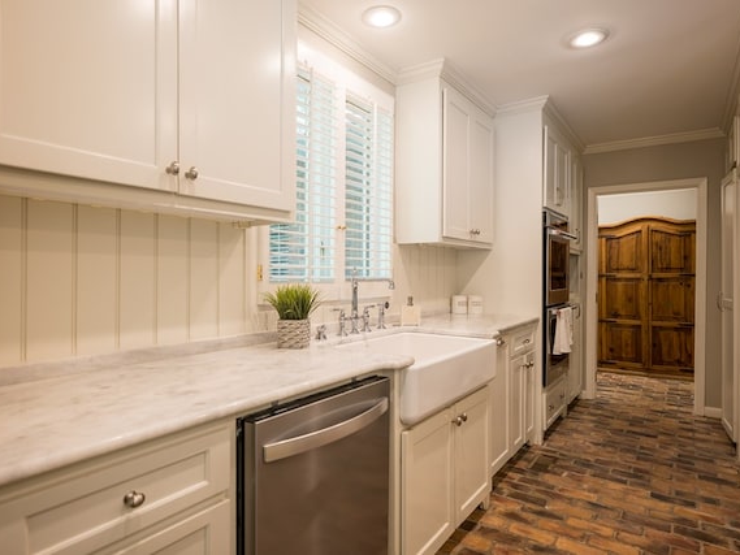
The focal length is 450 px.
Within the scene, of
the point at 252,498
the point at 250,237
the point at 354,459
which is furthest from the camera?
the point at 250,237

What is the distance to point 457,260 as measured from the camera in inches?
143

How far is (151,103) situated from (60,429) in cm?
86

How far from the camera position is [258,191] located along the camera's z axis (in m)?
1.56

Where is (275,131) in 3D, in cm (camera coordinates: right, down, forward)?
(-34, -52, 162)

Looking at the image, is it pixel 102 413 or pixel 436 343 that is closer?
pixel 102 413

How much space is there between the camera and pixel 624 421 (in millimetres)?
3832

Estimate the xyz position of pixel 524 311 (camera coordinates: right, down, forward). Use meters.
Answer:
(1.14, 0.25, 3.37)

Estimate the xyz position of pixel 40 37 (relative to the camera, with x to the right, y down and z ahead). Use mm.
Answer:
(-750, -548, 1020)

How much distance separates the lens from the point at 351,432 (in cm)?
139

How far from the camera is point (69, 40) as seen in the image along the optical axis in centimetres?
107

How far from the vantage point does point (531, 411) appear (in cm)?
320

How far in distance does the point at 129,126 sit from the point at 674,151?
4630mm

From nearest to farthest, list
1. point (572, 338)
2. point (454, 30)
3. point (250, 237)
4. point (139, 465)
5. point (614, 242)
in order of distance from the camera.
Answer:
point (139, 465) < point (250, 237) < point (454, 30) < point (572, 338) < point (614, 242)

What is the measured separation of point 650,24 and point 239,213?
2.27 meters

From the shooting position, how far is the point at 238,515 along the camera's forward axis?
44.4 inches

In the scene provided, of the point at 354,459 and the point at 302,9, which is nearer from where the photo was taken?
the point at 354,459

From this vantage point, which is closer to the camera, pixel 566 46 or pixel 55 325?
pixel 55 325

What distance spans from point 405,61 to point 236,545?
255 centimetres

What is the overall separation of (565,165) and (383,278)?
2179 millimetres

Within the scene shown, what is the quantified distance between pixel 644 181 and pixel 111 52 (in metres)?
4.54

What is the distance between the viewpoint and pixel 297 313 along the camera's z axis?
1895mm

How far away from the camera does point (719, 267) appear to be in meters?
4.00
